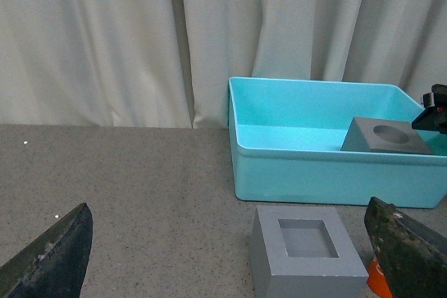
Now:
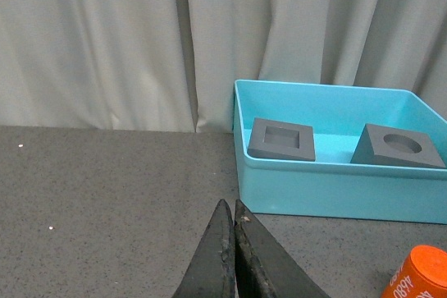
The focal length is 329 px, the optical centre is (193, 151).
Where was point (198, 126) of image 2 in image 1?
[195, 122]
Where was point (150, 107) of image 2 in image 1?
[149, 105]
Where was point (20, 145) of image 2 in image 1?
[25, 142]
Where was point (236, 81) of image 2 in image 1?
[230, 79]
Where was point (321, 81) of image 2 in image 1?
[311, 78]
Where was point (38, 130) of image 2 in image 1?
[42, 127]
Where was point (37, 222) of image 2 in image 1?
[43, 211]
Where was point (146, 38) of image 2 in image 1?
[144, 39]
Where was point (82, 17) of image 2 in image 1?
[83, 19]
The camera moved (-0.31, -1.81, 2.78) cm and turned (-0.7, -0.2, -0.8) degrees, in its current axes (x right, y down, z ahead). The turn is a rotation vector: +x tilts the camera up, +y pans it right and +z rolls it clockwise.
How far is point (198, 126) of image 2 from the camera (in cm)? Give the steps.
Same point in image 1: (195, 122)
Lens distortion: small
With the camera's turn undone = (195, 122) rotated by (0.7, 0.2, 0.8) degrees = (197, 118)
Disparity in y = 118 - 126 = -8 px, too small to triangulate
Depth ≈ 61.9 cm
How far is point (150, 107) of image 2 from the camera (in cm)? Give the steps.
Same point in image 1: (149, 105)
Lens distortion: small
With the camera's turn undone = (149, 105) rotated by (0.7, 0.2, 0.8) degrees = (151, 100)
Disparity in y = 100 - 107 = -7 px, too small to triangulate
Depth ≈ 61.1 cm
